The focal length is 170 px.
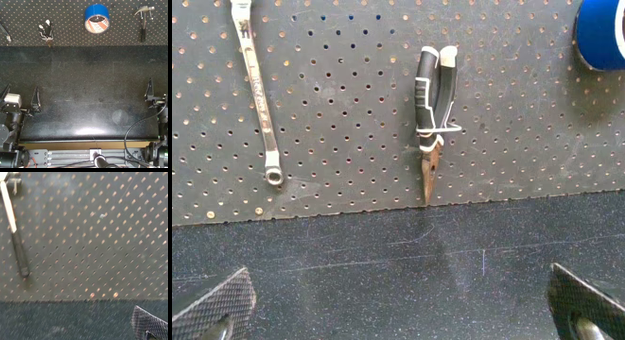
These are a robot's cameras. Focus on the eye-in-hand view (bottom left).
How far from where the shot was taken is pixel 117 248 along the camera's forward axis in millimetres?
353

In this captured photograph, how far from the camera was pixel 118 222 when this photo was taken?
33.8cm

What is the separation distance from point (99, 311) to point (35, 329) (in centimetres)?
13.2

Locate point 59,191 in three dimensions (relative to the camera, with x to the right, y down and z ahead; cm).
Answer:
(-4.3, -11.3, 29.6)

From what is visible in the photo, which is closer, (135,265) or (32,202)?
(32,202)

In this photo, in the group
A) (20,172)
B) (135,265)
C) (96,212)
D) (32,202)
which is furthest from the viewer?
(135,265)

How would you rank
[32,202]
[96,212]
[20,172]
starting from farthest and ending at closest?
[96,212]
[32,202]
[20,172]

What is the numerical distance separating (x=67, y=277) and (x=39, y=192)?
171 millimetres

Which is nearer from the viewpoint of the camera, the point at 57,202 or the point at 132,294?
the point at 57,202

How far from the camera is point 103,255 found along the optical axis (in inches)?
13.79

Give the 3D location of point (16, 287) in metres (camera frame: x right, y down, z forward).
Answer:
(-0.137, 0.063, 0.330)

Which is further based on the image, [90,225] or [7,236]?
[90,225]

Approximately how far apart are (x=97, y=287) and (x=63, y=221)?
15.7 cm

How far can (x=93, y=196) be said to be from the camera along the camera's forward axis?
31.3 cm

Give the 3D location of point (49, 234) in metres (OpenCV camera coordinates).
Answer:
(-0.064, -0.039, 0.314)

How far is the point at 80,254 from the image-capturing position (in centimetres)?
33.9

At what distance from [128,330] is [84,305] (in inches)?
3.69

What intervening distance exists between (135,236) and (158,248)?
5.9 cm

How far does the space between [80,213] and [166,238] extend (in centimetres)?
18.2

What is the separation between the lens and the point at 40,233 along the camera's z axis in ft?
1.02

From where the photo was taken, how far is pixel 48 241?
1.042ft

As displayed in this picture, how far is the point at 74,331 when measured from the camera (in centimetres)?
29.8

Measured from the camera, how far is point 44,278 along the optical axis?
337mm
